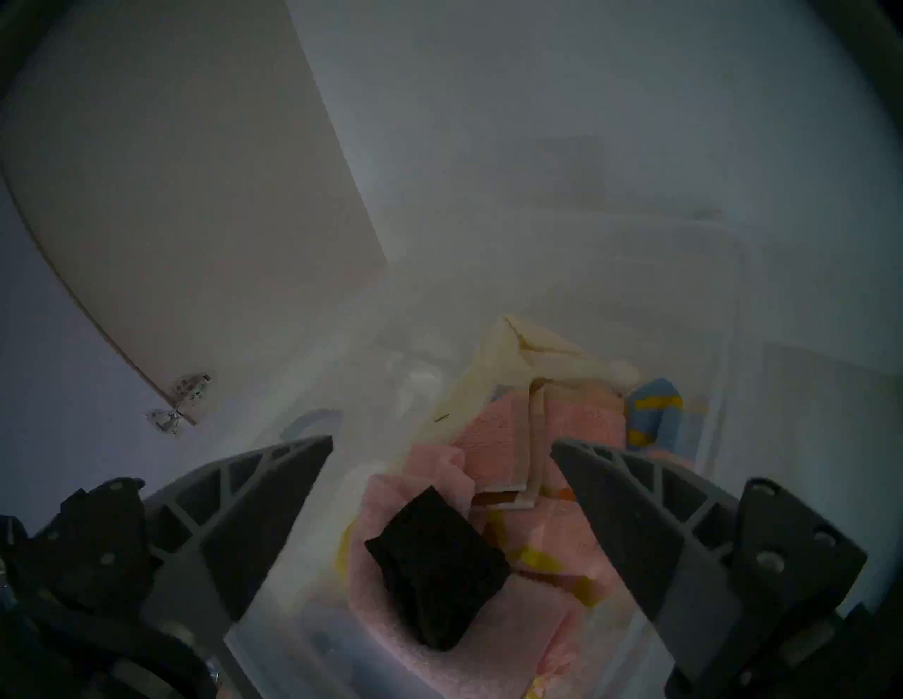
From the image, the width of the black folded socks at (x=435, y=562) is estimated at nine centimetres.
